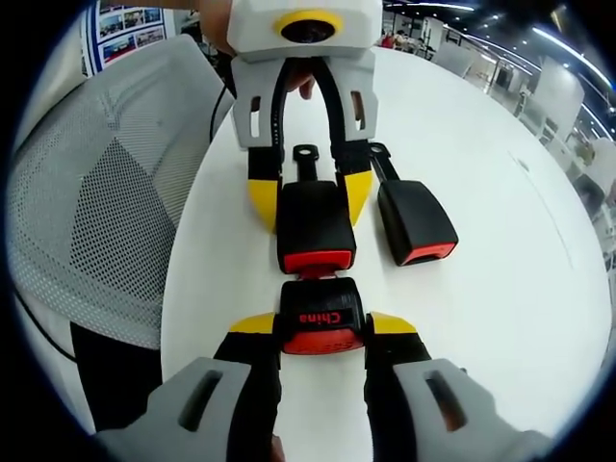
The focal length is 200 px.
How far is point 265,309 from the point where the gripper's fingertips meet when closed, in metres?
0.04

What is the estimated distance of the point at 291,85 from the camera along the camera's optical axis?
12.2cm

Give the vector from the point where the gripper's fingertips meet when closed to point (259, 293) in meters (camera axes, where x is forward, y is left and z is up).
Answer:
(0.014, 0.043, 0.017)

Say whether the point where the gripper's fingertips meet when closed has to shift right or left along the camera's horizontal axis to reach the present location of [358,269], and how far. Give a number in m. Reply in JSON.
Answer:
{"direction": "right", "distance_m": 0.030}

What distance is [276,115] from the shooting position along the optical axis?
0.373ft

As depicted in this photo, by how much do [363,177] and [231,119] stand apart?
10.38 inches

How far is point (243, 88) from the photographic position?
0.313 feet

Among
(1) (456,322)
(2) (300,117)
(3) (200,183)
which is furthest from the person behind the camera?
(2) (300,117)

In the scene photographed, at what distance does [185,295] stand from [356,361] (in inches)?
5.37

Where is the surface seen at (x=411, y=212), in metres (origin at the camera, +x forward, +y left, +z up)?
(0.144, -0.075, 0.014)

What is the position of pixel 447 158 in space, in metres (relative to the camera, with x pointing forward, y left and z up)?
(0.228, -0.187, 0.101)

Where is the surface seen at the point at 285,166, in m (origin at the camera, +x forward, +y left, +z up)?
(0.211, 0.030, 0.069)

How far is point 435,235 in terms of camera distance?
0.13 m

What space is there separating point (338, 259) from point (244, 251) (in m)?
0.08

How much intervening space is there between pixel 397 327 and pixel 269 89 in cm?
14.9

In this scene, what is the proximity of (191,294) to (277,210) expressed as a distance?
9.6 cm

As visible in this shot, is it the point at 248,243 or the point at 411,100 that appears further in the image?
the point at 411,100

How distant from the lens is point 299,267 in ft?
0.43

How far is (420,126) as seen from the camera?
0.876 ft

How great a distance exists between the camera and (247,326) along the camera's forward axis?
0.09m

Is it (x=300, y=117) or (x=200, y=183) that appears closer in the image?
(x=200, y=183)

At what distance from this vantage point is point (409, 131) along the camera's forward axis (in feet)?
0.84

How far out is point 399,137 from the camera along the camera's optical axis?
0.808ft

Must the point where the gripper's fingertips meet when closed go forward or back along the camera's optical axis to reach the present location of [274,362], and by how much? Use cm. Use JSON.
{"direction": "back", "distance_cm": 5.3}

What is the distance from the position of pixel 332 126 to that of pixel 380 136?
15.3 cm

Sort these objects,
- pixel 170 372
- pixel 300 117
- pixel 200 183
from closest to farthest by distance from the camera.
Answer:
1. pixel 170 372
2. pixel 200 183
3. pixel 300 117

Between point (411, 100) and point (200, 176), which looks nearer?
point (200, 176)
